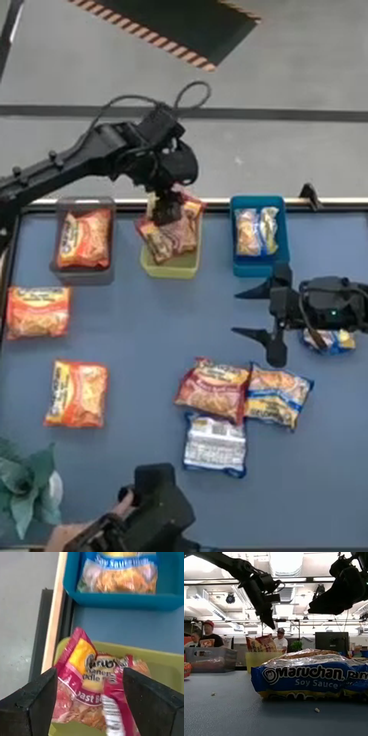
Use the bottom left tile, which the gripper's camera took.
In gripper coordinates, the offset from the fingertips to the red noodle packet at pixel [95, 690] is 14 mm to the right, 68 mm down and 79 mm forward.
